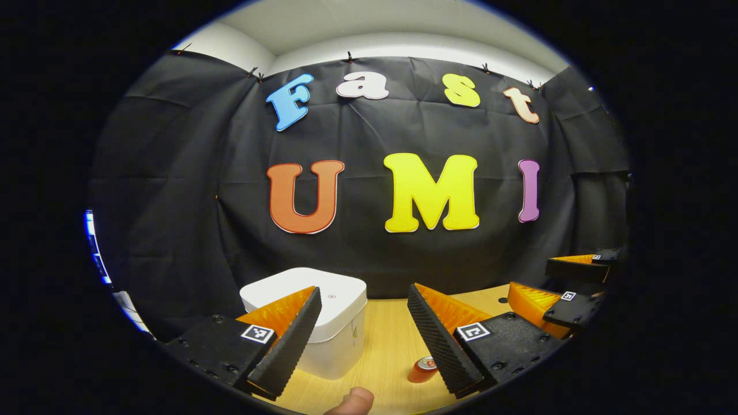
[request] Camera distance of point x=491, y=112? Answer in a sentence.
[reply] From where the picture was taken, point x=491, y=112 is about 59.1 centimetres away.
[request] I need to know which is nearer the camera, point x=486, y=303 or point x=258, y=125. Answer in a sentence.
[reply] Point x=486, y=303 and point x=258, y=125 differ in depth, and the closer of them is point x=486, y=303.
[request] camera to point x=350, y=219 distance pls
Answer in a sentence.
[reply] The camera is separated from point x=350, y=219 by 60.5 centimetres.
[request] From this vantage point, how far off is point x=247, y=172? Answer in a sentence.
[reply] In camera coordinates, point x=247, y=172 has a depth of 63.4 centimetres.
[request] Where along the depth axis is point x=492, y=116, counting from the camera? Answer in a sentence.
[reply] The camera sees point x=492, y=116 at a depth of 58.8 centimetres.
[request] depth from camera for point x=492, y=172
Answer in a sentence.
[reply] The estimated depth of point x=492, y=172 from the camera is 58.2 centimetres.
[request] Length of the straight line joining point x=492, y=116 and point x=247, y=172? Answer in a sentence.
[reply] Measured point to point, point x=492, y=116 and point x=247, y=172 are 111.4 centimetres apart.
